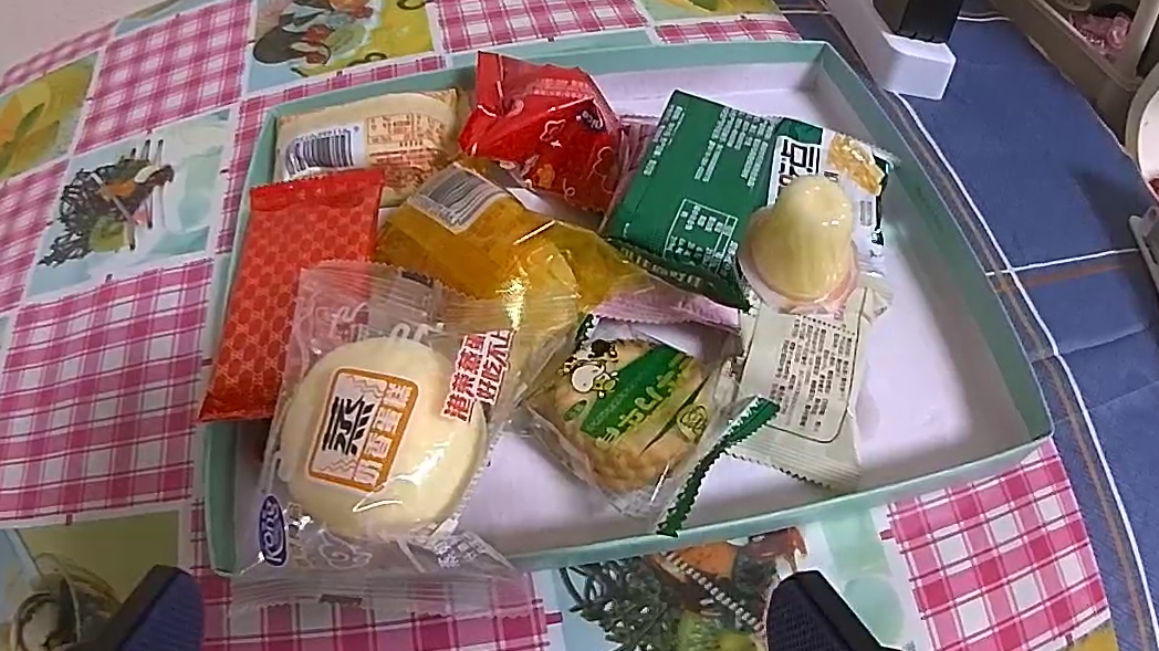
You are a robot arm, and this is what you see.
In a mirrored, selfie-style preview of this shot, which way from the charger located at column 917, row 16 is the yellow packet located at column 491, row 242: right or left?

right

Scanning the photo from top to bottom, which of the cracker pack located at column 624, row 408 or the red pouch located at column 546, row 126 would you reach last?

the cracker pack

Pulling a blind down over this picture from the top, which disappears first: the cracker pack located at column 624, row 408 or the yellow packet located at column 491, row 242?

the yellow packet

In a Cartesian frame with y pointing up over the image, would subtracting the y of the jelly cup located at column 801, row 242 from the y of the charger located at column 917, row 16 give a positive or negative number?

positive

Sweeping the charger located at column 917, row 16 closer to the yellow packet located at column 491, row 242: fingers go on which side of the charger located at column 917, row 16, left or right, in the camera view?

right

